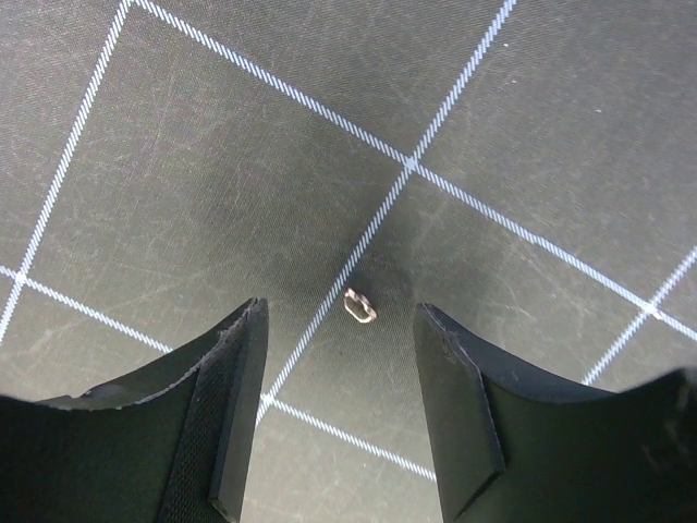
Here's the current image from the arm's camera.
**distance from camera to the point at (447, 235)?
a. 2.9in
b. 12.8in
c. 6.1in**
c. 6.1in

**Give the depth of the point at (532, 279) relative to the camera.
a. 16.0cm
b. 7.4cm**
a. 16.0cm

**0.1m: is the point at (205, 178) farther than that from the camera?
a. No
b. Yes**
b. Yes

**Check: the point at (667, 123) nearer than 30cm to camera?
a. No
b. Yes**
b. Yes

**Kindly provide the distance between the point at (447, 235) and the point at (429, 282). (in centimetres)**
1.9cm

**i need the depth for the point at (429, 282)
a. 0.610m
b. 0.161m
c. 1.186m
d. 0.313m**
b. 0.161m

